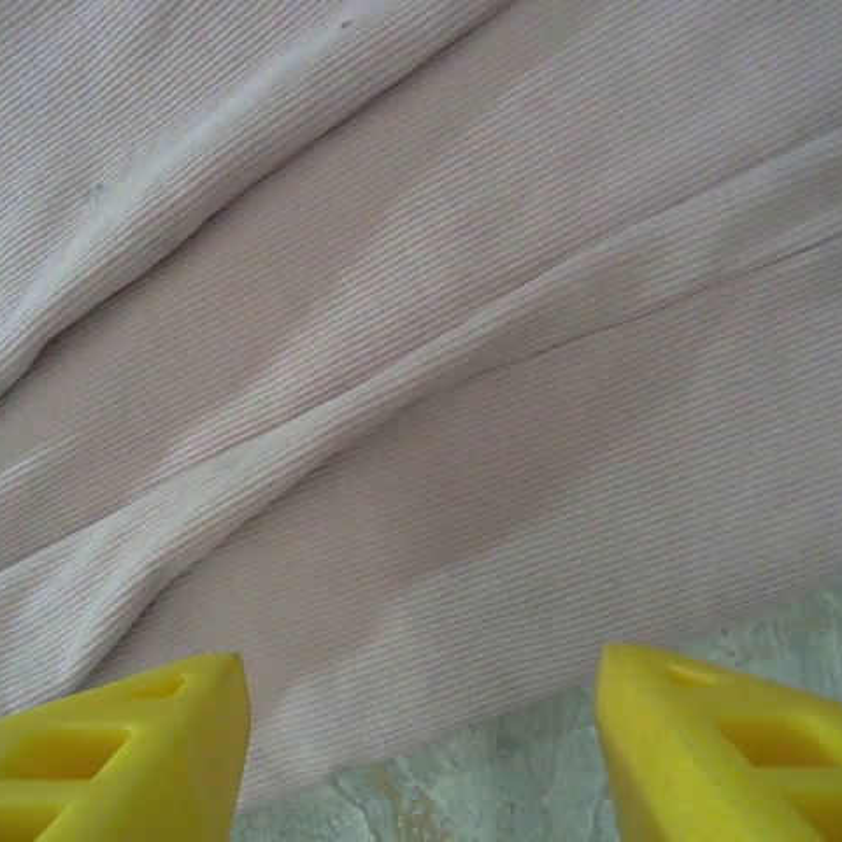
> how far to the cloth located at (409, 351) from the fingertips
Measure in centimeters.
7.7 cm
